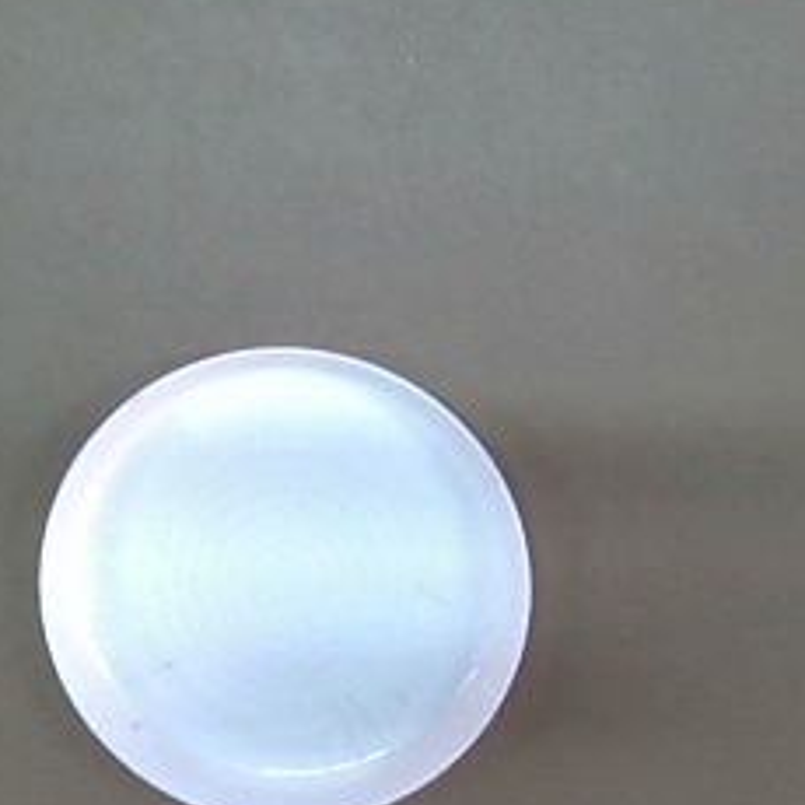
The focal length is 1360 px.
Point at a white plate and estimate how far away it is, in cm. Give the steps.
Pixel: (285, 561)
Opposite edges: (113, 414), (457, 758)
Apparent span = √((457 - 113)² + (758 - 414)²) = 486 px
Real span ≈ 18.7 cm
Depth = focal length · real span / apparent span = 1360 · 18.7 / 486 = 52.3 cm
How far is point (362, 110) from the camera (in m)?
0.499
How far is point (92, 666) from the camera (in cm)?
53.0
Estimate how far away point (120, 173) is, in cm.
50.5
